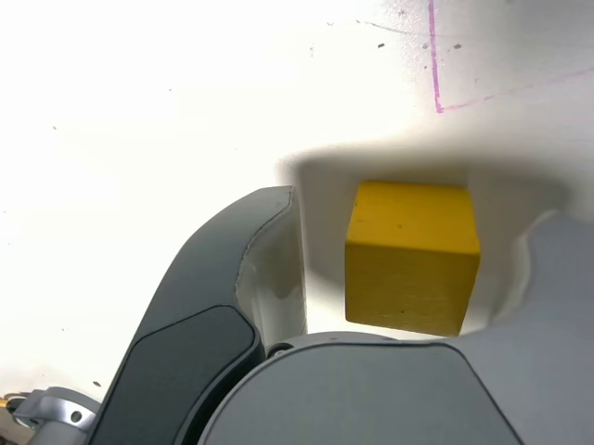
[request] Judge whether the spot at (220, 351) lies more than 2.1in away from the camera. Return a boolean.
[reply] true
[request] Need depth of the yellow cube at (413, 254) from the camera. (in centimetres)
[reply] Approximately 11.2cm.
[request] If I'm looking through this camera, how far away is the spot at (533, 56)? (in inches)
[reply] The spot at (533, 56) sits about 4.2in away.
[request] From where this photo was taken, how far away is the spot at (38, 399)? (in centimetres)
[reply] It's 40.3cm away.
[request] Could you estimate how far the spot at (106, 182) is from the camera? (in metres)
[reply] I'd say 0.186m.
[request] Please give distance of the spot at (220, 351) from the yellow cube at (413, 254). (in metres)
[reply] Around 0.069m.
